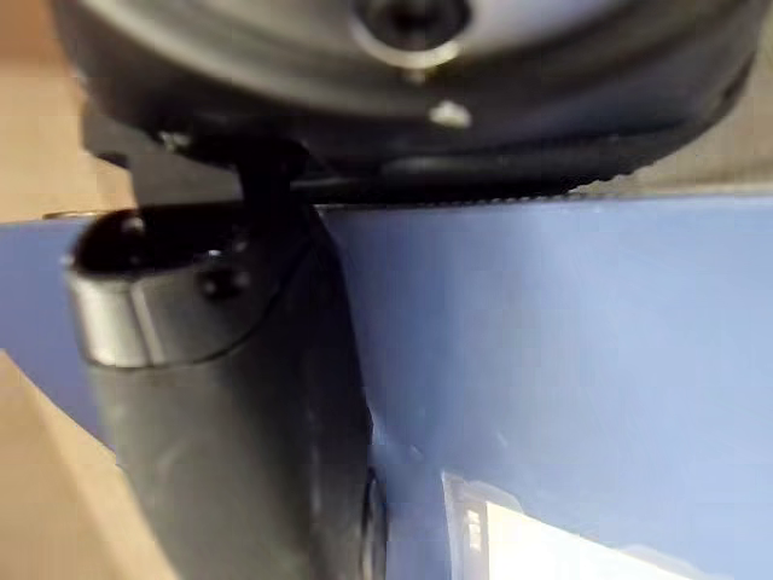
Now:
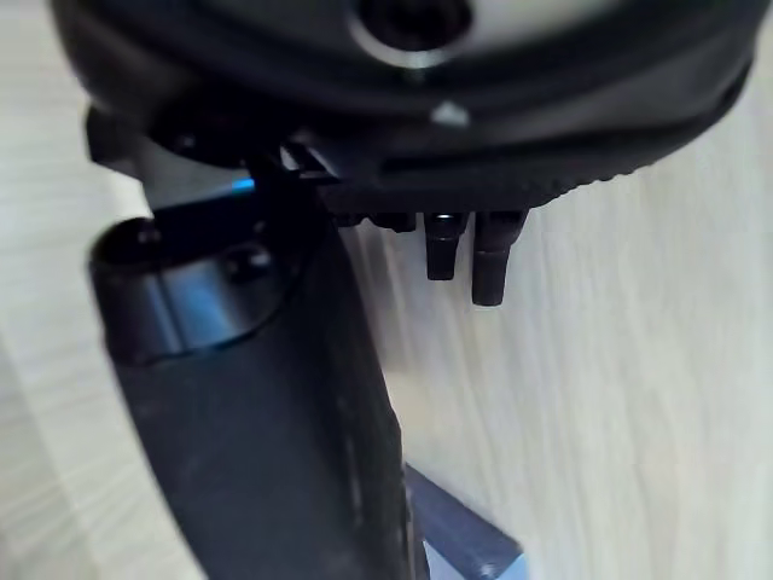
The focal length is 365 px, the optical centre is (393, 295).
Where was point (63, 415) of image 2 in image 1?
out of view
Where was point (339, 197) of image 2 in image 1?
on the gripper
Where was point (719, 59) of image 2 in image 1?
on the gripper
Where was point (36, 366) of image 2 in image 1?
out of view
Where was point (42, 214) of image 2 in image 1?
out of view
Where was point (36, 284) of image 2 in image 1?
out of view
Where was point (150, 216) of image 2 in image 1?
on the gripper
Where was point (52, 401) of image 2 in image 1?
out of view
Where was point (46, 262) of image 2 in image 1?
out of view
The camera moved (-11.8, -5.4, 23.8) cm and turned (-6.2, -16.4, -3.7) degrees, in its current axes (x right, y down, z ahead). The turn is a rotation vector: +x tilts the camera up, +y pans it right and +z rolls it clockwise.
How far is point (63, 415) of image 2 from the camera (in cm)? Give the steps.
Match in image 1: out of view, so can't triangulate
Estimated depth ≈ 26.7 cm
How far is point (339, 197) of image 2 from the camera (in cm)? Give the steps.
Match in image 1: it moves with the camera, so can't triangulate
Estimated depth ≈ 7.3 cm
